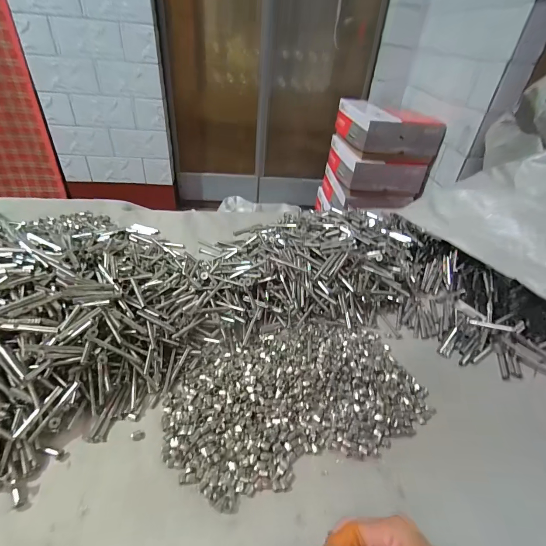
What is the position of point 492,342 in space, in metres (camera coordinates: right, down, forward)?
(0.384, 0.122, 0.565)

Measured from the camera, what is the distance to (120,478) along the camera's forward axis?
38.7 cm

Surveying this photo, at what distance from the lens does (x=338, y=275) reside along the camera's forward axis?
626 millimetres

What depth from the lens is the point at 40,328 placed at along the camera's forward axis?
435 millimetres

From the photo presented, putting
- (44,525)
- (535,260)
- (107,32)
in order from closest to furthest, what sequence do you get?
(44,525) < (535,260) < (107,32)

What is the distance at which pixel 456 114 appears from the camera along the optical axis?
109.0 cm

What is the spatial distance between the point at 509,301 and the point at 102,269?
0.76 meters

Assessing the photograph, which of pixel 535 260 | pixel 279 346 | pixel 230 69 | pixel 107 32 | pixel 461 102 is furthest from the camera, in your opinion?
pixel 230 69

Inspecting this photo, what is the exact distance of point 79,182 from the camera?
157.8 cm

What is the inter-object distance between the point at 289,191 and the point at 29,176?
4.146 feet

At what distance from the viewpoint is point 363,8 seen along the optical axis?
1320 mm

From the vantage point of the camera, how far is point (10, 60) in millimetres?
1278

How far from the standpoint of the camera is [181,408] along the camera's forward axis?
0.46 metres

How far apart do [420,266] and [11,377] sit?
72.7 centimetres

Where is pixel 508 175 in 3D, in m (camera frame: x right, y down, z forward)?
(0.571, -0.236, 0.786)

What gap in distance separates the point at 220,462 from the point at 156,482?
0.08 meters

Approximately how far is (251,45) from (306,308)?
1311mm

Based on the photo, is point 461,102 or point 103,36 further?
point 103,36

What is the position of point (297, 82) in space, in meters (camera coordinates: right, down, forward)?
(0.111, -0.875, 1.485)

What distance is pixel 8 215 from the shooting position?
79.6cm

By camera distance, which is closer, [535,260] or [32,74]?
[535,260]

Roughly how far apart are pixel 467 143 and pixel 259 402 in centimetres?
105.9

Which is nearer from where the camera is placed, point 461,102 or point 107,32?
point 461,102
